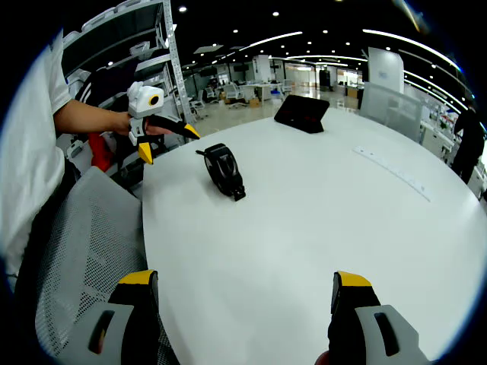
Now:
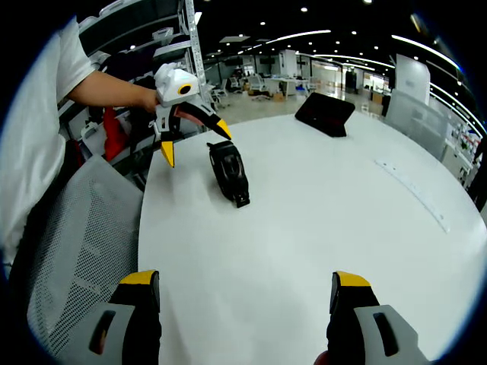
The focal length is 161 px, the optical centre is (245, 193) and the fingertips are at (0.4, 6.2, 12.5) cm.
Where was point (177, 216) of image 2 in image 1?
[179, 216]
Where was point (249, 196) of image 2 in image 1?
[244, 190]
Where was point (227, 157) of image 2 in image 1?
[223, 156]
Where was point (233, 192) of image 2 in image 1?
[230, 187]
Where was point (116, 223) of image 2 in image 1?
[118, 232]
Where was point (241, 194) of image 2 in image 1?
[237, 188]
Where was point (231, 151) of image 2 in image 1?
[225, 152]
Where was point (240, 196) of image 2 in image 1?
[236, 191]
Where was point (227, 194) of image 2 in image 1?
[224, 190]
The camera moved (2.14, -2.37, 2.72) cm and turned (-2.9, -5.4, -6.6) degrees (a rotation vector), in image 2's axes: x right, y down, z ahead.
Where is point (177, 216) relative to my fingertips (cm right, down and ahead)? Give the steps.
In image 1: (179, 216)
Lens distortion: small
With the camera's turn undone = (179, 216) rotated by (2.9, 5.4, 6.6) degrees = (195, 201)
Parallax in x = 195 − 177 = 18 px
Pixels from centre = 195 − 245 = -50 px
Depth = (focal length × move right − pixels from centre × move ahead) ÷ parallax = (161 × 2.14 − (-50) × 2.72) ÷ 18 = (344.54 − (-136)) ÷ 18 = 480.54 ÷ 18 = 26.7 cm
Right of the camera ≈ -12.1 cm
Down from the camera ≈ 4.1 cm
Offset = (right, down, depth) − fingertips = (-12.1, 4.1, 26.7) − (0.4, 6.2, 12.5) = (-12.5, -2.1, 14.2) cm
Between the fingers? no
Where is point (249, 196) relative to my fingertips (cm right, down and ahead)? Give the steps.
In image 1: (244, 190)
Lens distortion: small
With the camera's turn undone = (244, 190) rotated by (2.9, 5.4, 6.6) degrees = (260, 183)
Parallax in y = 183 − 196 = -13 px
Pixels from centre = 183 − 193 = -10 px
Depth = (focal length × move down − pixels from centre × move ahead) ÷ parallax = (161 × (-2.37) − (-10) × 2.72) ÷ (-13) = (-381.57 − (-27.2)) ÷ (-13) = -354.37 ÷ (-13) = 27.3 cm
Right of the camera = (x − centre x) × depth ÷ focal length = (249 − 245) × 27.3 ÷ 161 = 0.7 cm
Down from the camera = (y − centre y) × depth ÷ focal length = (196 − 193) × 27.3 ÷ 161 = 0.5 cm
Offset = (right, down, depth) − fingertips = (0.7, 0.5, 27.3) − (0.4, 6.2, 12.5) = (0.3, -5.7, 14.8) cm
Between the fingers? no
